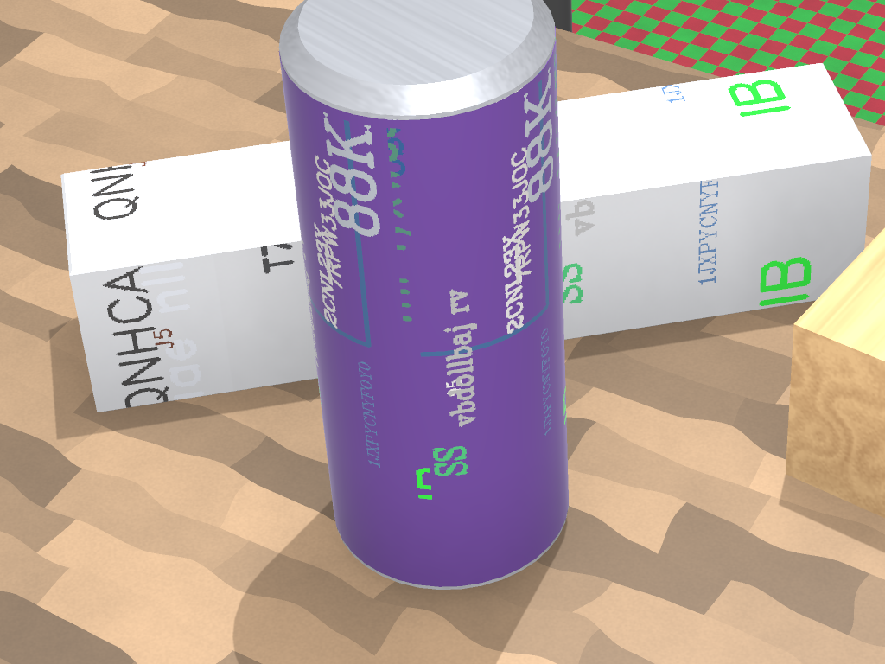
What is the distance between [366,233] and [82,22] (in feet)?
0.904

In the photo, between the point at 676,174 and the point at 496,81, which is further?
the point at 676,174

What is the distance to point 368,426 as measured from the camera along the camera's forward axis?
1.601 ft

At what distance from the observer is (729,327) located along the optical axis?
58.1 centimetres

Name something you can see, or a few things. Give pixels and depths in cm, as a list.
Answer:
- can (434, 277): 45.6 cm

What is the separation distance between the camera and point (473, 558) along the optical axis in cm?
50.8

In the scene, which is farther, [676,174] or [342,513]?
[676,174]

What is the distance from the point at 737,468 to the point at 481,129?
14.0 cm

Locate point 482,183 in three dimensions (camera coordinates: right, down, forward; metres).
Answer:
(0.008, -0.028, 0.445)

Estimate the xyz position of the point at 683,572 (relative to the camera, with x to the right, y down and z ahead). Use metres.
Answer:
(0.053, 0.053, 0.519)

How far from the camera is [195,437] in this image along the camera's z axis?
1.840ft

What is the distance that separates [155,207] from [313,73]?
127 mm

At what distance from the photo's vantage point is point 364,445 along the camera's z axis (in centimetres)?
49.3

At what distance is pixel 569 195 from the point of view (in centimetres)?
55.2

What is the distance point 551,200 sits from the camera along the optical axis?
0.465 m

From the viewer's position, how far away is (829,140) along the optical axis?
56.3 centimetres

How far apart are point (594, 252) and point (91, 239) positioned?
0.390 ft

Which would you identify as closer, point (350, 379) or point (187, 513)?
point (350, 379)
